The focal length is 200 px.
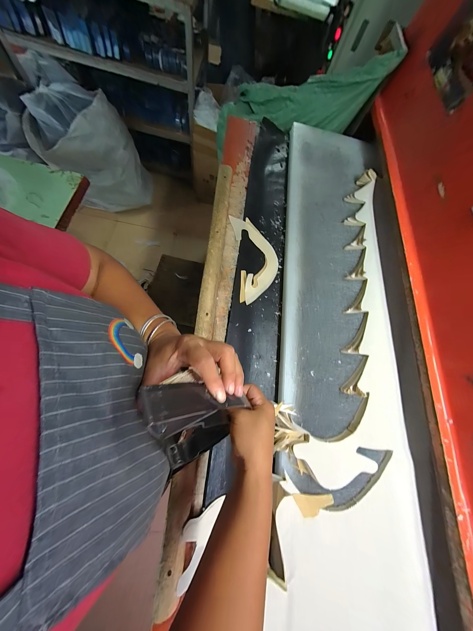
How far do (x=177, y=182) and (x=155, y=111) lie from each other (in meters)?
0.416

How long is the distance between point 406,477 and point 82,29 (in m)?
2.148

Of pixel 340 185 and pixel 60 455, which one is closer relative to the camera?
pixel 60 455

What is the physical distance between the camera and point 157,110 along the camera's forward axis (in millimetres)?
1350

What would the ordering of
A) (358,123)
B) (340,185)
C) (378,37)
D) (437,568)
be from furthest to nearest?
(378,37) → (358,123) → (340,185) → (437,568)

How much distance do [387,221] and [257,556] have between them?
2.873 ft

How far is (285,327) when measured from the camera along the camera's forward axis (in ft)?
1.673

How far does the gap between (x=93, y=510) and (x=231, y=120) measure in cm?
103.8

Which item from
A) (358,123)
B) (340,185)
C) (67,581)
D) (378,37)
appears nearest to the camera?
(67,581)

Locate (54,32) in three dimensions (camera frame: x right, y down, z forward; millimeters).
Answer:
(-885, -1379, 970)

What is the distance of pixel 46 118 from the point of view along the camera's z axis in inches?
42.43

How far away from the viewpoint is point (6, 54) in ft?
3.774

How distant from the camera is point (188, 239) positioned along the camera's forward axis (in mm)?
1666

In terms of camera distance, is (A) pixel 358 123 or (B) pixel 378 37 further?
(B) pixel 378 37

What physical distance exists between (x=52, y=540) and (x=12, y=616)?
27 millimetres

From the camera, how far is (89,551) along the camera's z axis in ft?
0.465

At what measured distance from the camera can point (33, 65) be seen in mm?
1196

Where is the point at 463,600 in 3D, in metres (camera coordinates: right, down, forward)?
(0.355, 0.446, 0.312)

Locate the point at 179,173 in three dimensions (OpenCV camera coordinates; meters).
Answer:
(-0.460, -1.141, 1.600)

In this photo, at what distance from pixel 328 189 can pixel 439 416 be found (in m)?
0.672

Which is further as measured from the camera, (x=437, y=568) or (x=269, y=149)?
(x=269, y=149)

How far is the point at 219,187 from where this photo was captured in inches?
22.38

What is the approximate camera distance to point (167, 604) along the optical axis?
0.307 metres
